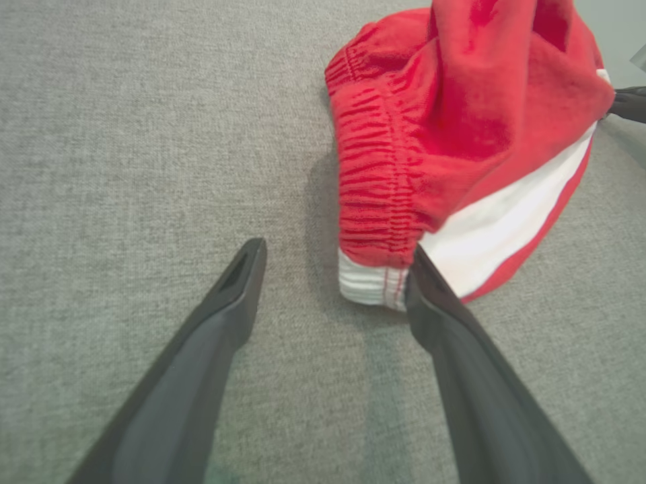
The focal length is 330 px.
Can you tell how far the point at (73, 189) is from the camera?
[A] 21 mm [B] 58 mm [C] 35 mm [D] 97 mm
[D]
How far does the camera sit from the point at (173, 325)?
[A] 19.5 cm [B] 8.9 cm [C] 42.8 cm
[B]
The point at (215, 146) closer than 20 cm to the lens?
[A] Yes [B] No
[A]
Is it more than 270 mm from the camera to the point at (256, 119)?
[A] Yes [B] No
[B]
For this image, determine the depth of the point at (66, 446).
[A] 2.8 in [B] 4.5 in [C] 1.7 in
[A]
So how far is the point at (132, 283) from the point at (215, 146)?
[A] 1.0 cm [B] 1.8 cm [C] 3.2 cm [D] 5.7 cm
[D]
